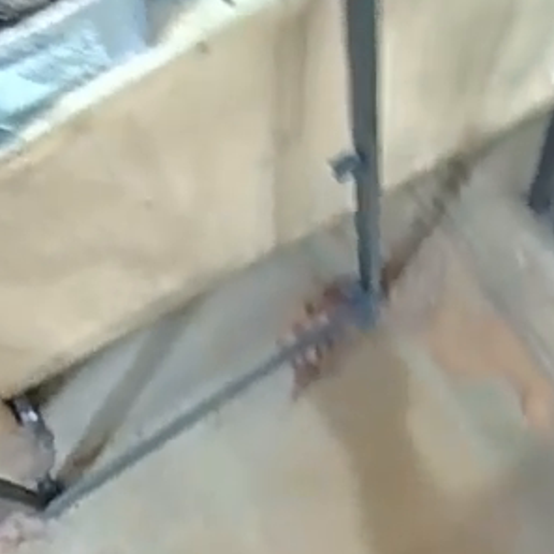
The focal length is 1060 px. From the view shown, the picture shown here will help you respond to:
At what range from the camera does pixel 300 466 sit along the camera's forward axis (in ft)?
4.596

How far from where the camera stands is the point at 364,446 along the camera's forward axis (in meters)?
1.433

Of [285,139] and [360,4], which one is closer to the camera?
[360,4]

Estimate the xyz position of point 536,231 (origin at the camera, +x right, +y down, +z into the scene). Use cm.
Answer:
(36.4, -6.4, 148.1)

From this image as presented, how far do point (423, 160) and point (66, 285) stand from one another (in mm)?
583

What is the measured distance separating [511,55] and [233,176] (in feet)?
1.374

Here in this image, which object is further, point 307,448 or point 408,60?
point 307,448

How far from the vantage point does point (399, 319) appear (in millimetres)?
1448

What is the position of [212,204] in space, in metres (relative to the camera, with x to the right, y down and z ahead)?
(-0.066, -0.074, 1.092)

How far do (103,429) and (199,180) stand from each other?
498 millimetres

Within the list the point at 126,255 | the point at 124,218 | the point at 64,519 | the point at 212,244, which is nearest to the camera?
the point at 124,218

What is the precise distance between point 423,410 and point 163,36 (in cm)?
85.2

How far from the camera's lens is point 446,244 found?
147.4cm

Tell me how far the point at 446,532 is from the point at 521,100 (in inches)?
22.93

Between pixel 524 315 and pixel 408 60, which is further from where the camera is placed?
pixel 524 315

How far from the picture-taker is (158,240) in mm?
1098

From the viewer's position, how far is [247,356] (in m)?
1.413

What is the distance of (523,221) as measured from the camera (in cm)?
148.8

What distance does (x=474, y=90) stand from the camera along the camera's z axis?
126.6cm

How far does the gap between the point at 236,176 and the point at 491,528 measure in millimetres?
613

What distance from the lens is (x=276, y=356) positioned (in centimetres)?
142.3

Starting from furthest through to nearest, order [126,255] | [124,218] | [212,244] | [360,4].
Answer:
[212,244] → [126,255] → [124,218] → [360,4]

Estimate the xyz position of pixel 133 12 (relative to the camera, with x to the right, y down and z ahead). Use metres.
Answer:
(-0.087, -0.161, 0.641)
